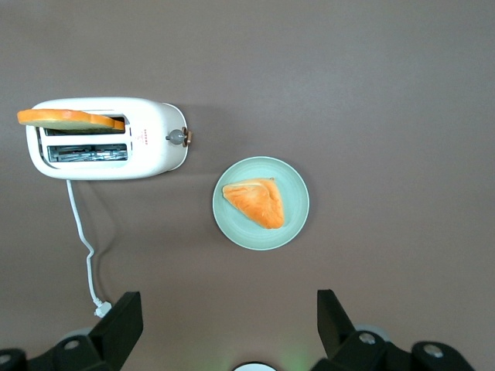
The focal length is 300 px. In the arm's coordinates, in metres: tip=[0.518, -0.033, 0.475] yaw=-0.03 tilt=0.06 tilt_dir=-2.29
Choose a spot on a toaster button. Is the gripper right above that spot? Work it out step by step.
Toaster button: pixel (177, 137)
Going straight down, the gripper lands at: (255, 173)
Error right in the image ≈ -0.117 m
Error up in the image ≈ 0.077 m
Image right, in the arm's axes = (cos(yaw), sin(yaw)) = (cos(-0.03), sin(-0.03)) = (1.000, -0.030)
Image up, in the arm's axes = (-sin(yaw), cos(yaw)) = (0.030, 1.000)
Move = error right × image right + error up × image up = -0.117 × (1.000, -0.030) + 0.077 × (0.030, 1.000) = (-0.115, 0.081) m
Target = tip + move = (0.518, -0.033) + (-0.115, 0.081) = (0.403, 0.048) m
Length of the move = √((-0.115)² + 0.081²) = 0.141 m
Lined up (within 0.02 m)? 0.141 ≥ 0.02, so no
